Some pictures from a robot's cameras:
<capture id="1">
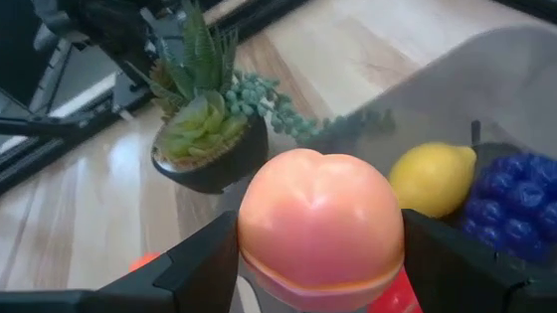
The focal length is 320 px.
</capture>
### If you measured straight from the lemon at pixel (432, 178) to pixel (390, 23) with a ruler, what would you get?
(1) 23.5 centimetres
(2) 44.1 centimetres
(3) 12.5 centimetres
(1)

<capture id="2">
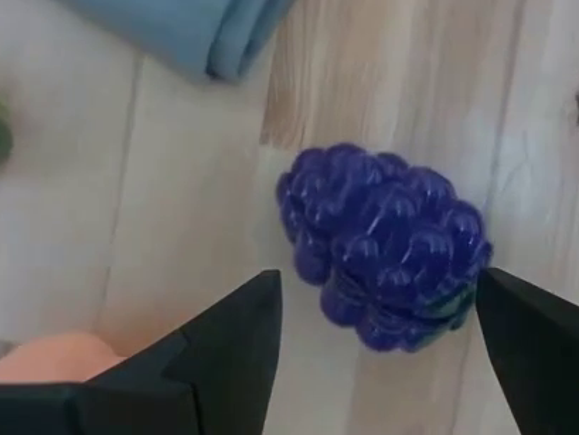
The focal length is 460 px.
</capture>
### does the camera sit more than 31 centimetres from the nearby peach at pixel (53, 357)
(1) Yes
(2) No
(2)

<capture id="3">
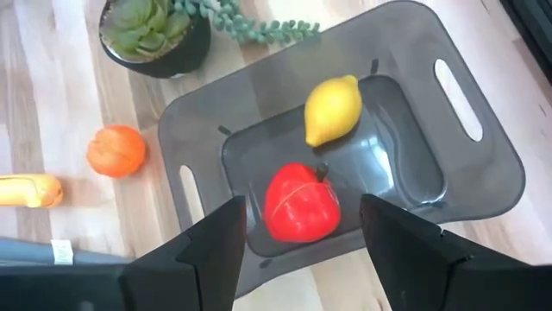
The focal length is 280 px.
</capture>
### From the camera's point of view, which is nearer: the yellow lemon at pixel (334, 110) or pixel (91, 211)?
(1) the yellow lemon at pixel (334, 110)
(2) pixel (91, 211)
(1)

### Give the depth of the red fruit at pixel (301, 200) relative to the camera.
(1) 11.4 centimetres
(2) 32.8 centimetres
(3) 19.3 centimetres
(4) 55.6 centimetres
(3)

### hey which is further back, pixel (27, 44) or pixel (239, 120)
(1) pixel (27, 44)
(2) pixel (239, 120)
(1)

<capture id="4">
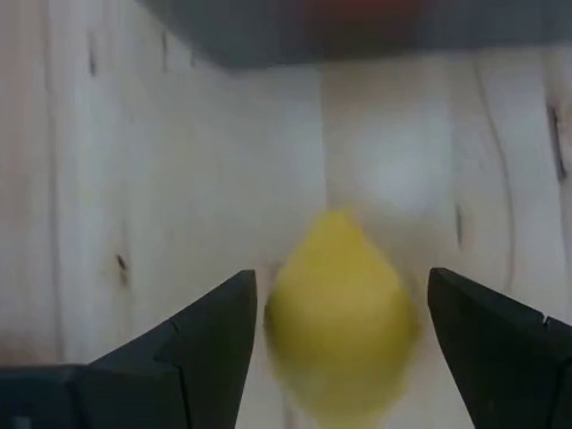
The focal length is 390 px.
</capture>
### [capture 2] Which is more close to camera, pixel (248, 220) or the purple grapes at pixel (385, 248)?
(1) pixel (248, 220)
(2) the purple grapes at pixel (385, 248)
(2)

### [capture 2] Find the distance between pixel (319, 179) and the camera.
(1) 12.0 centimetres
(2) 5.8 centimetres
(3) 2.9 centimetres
(1)

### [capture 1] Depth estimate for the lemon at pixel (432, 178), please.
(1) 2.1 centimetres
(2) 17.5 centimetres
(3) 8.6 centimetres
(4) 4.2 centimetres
(2)

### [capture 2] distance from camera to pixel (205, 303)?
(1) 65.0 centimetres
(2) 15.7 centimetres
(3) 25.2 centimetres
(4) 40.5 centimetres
(2)

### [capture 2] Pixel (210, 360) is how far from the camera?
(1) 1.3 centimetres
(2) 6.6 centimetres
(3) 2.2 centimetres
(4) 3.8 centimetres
(2)

